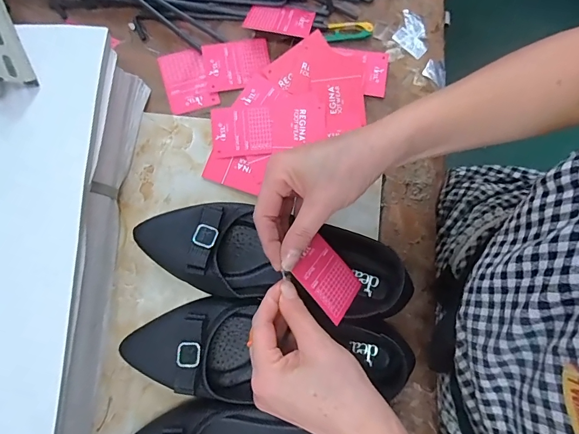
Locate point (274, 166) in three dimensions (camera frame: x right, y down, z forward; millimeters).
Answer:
(-11, -38, 299)

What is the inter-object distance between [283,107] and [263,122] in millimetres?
28

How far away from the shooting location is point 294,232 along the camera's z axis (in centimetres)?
30.3

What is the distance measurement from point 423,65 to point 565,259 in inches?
11.79

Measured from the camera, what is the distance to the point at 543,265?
0.761 feet

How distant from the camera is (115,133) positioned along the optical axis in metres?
0.394

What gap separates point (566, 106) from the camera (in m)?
0.311

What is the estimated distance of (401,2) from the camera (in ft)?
1.505

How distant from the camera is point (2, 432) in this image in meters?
0.506

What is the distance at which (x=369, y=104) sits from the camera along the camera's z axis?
0.434 m

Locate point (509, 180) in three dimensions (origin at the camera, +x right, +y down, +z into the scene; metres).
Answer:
(0.262, -0.044, 0.468)

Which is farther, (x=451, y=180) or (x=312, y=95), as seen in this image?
(x=451, y=180)

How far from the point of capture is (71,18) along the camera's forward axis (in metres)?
0.468

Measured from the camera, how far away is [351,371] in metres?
0.281

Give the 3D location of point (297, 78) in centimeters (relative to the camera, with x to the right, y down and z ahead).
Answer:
(0.9, -14.9, 42.3)

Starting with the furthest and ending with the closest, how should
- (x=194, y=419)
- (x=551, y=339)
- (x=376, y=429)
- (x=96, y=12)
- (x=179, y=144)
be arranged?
(x=96, y=12) → (x=179, y=144) → (x=194, y=419) → (x=376, y=429) → (x=551, y=339)

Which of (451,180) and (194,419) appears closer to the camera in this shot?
(194,419)

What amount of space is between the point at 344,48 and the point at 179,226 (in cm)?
27.2

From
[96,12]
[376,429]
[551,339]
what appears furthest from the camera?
[96,12]

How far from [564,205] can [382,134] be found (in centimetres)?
12.7

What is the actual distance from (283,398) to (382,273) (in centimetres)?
16.0

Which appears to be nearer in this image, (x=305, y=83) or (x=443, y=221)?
(x=305, y=83)

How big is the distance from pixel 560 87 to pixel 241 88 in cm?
29.9
